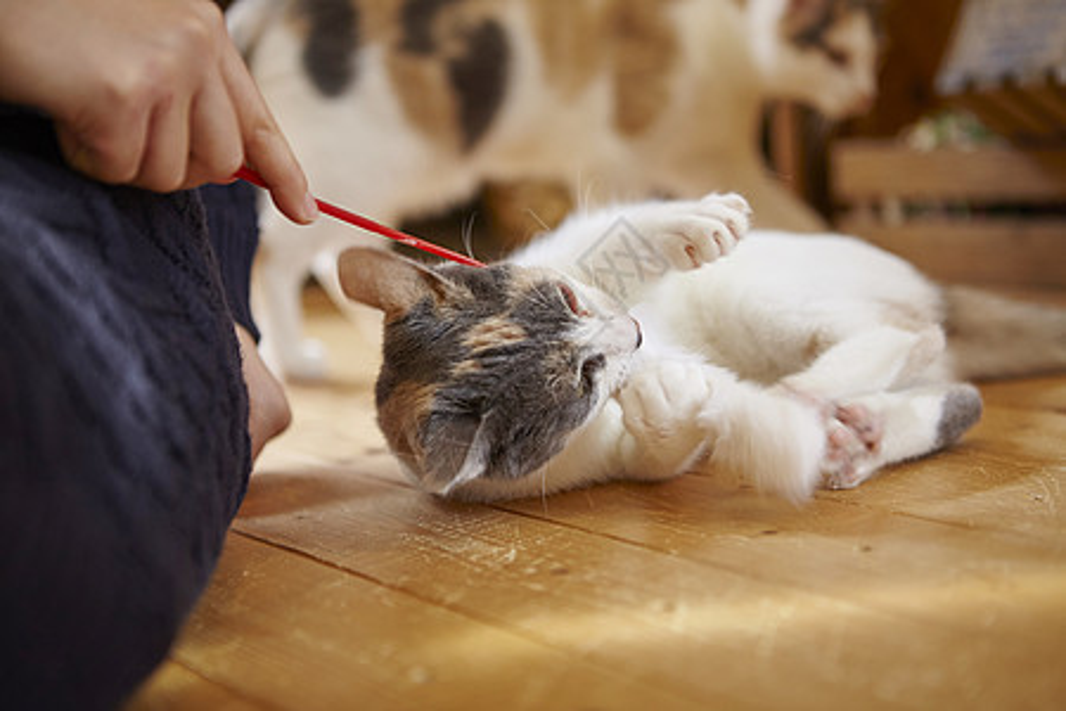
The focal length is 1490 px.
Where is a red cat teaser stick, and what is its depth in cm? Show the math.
Location: (368, 223)
Endpoints: (233, 174), (482, 264)
Size in the image = √((482 − 233)² + (264 − 174)²) = 265 px
Physical size ≈ 12.0 cm
Distance = focal length × physical size ÷ size in the image = 1490 × 12.0 ÷ 265 = 67.5 cm
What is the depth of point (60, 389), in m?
0.529
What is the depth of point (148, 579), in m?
0.543
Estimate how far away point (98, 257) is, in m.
0.563
